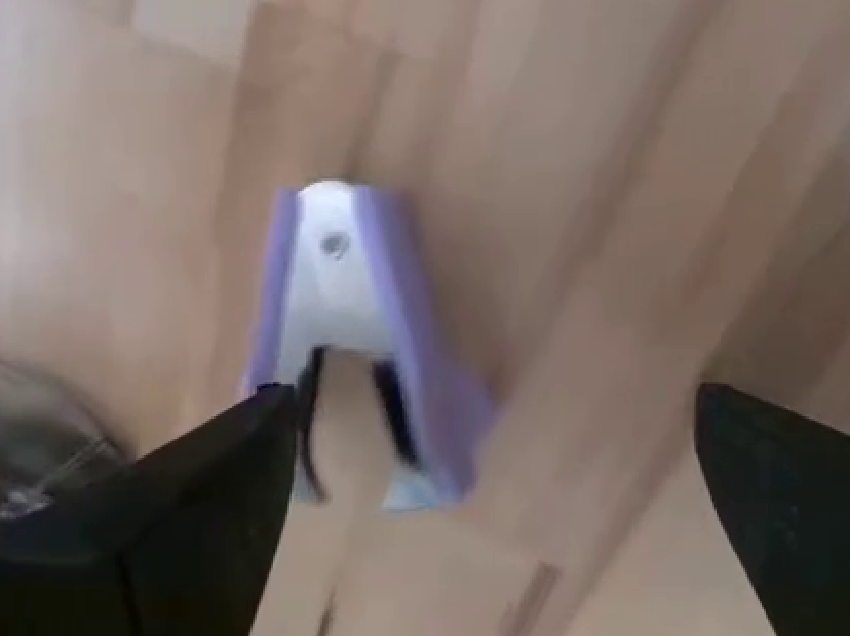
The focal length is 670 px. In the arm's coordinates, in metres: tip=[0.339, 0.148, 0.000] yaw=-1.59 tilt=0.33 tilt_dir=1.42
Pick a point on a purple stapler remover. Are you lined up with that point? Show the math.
Purple stapler remover: at (362, 347)
Going straight down, the gripper lands at: (520, 389)
Gap right in the image: about -0.023 m
Gap up in the image: about 0.012 m
Image right, in the arm's axes = (cos(yaw), sin(yaw)) = (cos(-1.59), sin(-1.59)) = (-0.019, -1.000)
Image up, in the arm's axes = (-sin(yaw), cos(yaw)) = (1.000, -0.019)
Move = gap right * image right + gap up * image up = -0.023 * (-0.019, -1.000) + 0.012 * (1.000, -0.019) = (0.012, 0.023) m
Target = tip + move = (0.339, 0.148) + (0.012, 0.023) = (0.351, 0.171) m
Distance to move = sqrt(0.012^2 + 0.023^2) = 0.026 m
Lined up (within 0.02 m)? 0.026 >= 0.02, so no
